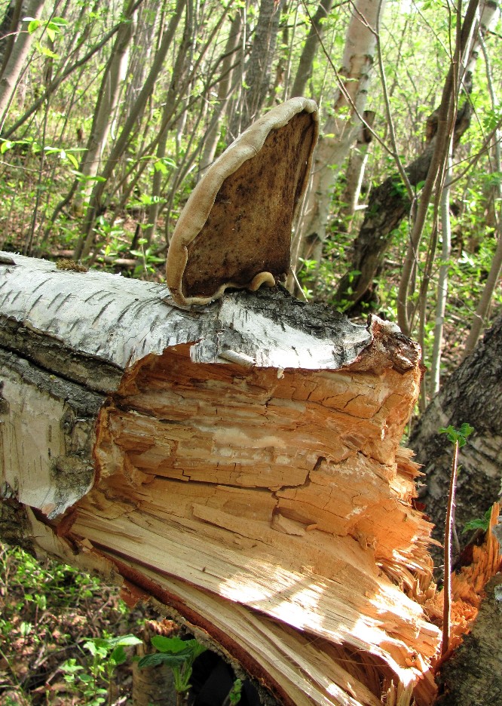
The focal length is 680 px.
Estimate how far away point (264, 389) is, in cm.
53.0
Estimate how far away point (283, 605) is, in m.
0.513
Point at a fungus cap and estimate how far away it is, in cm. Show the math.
Pixel: (244, 208)
Opposite edges: (188, 303), (309, 99)
Apparent size = √((309 - 188)² + (303 - 99)²) = 237 px
True size ≈ 19.5 cm
Depth = focal length · true size / apparent size = 680 · 19.5 / 237 = 55.9 cm
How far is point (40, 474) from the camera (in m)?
0.522
